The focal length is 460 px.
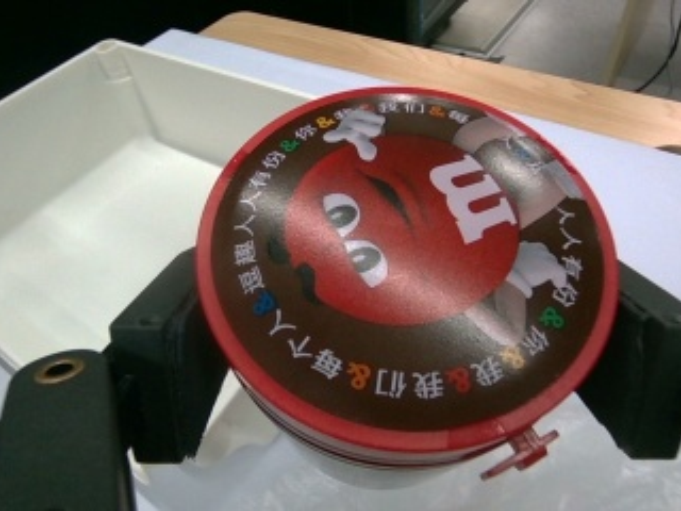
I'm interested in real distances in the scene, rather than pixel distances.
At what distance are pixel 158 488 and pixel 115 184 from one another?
25.0 centimetres

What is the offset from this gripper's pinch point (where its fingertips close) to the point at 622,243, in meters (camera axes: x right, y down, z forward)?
(0.159, -0.014, 0.163)

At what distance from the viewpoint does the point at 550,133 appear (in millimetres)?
350

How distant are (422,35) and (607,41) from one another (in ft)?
2.185

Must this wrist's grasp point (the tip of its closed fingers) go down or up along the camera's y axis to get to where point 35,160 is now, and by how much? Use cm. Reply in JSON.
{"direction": "up", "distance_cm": 7.7}

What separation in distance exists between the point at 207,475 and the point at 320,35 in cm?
48.2

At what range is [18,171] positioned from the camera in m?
0.347

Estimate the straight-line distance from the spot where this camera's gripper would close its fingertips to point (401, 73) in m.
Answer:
0.404

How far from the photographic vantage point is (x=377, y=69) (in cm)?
47.4

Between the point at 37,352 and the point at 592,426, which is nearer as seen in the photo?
the point at 592,426

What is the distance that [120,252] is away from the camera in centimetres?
33.5

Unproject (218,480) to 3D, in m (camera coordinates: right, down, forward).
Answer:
(-0.059, 0.109, 0.228)

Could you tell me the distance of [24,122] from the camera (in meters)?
0.340

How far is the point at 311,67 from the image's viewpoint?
465mm

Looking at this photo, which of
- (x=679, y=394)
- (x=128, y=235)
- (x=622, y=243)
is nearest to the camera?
(x=679, y=394)

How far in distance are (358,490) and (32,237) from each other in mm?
302

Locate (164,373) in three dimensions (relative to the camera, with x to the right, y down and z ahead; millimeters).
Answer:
(-25, 17, 67)

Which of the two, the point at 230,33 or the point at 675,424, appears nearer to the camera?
the point at 675,424

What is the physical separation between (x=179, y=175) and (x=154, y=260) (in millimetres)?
88

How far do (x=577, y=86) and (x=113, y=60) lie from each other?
39.8 cm

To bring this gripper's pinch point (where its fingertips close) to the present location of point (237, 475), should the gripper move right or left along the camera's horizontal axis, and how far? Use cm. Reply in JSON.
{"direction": "left", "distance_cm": 6.4}

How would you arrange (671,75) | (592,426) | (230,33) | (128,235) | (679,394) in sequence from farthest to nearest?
1. (671,75)
2. (230,33)
3. (128,235)
4. (592,426)
5. (679,394)

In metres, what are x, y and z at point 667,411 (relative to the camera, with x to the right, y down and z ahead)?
(0.050, 0.024, 0.067)

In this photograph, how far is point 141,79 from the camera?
374 millimetres

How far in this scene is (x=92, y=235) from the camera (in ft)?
1.151

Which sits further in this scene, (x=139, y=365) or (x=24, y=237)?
(x=24, y=237)

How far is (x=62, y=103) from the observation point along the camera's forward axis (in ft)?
1.170
